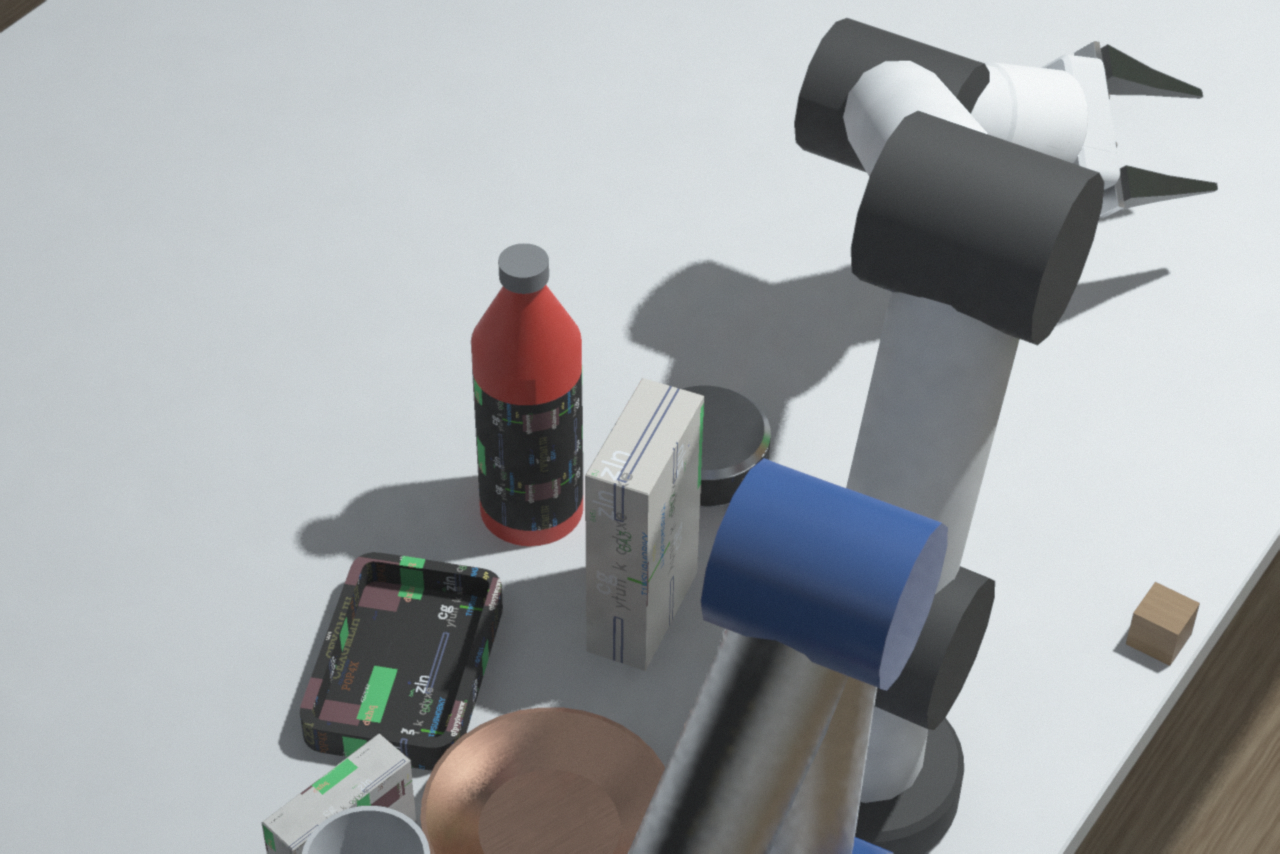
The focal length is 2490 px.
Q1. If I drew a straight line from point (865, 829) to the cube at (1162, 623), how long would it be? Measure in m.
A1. 0.25 m.

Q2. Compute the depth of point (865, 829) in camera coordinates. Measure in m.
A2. 1.41 m.

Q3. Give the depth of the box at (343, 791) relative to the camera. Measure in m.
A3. 1.38 m.

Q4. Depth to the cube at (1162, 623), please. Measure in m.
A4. 1.52 m.

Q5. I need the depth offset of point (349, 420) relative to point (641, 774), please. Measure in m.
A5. 0.22 m.

